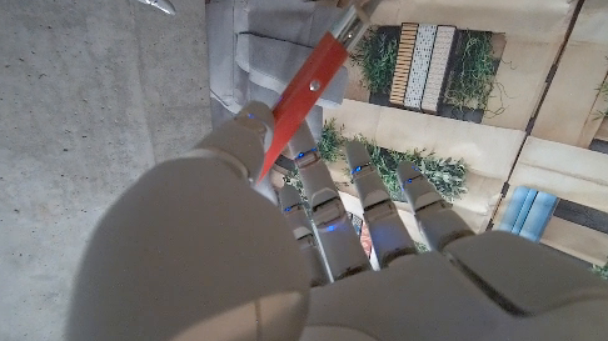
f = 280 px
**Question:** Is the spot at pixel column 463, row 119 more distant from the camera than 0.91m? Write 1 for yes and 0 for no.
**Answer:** 0

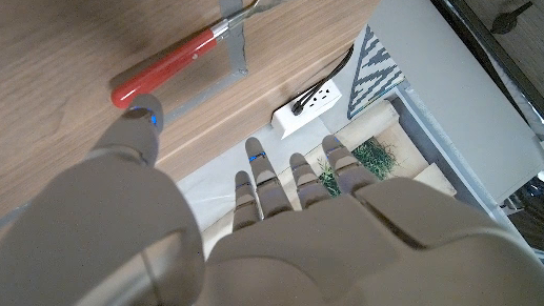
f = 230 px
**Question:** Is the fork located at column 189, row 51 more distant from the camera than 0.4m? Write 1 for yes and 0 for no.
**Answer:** 0

